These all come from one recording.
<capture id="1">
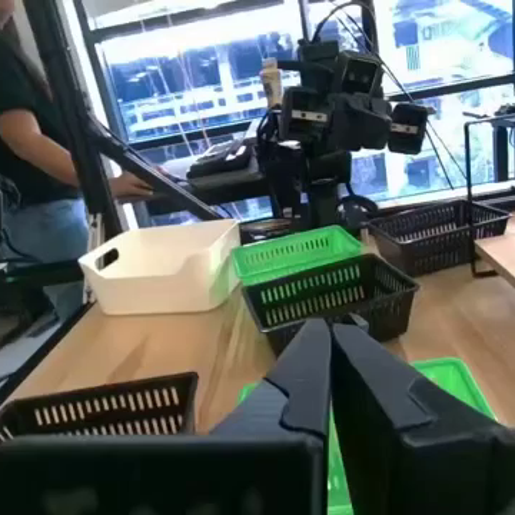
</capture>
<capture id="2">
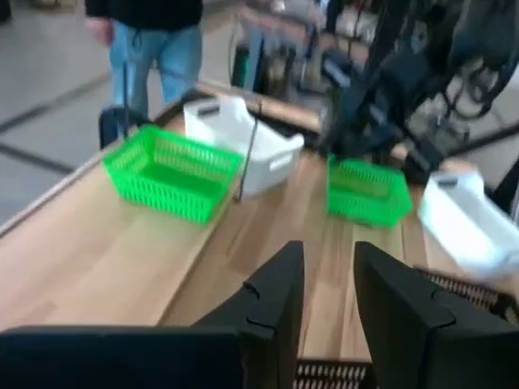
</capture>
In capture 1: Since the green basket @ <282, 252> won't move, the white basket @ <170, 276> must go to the right in the image to meet it.
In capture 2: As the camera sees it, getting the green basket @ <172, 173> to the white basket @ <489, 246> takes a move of 0.497 meters right, 0.115 meters down and 0.000 meters back.
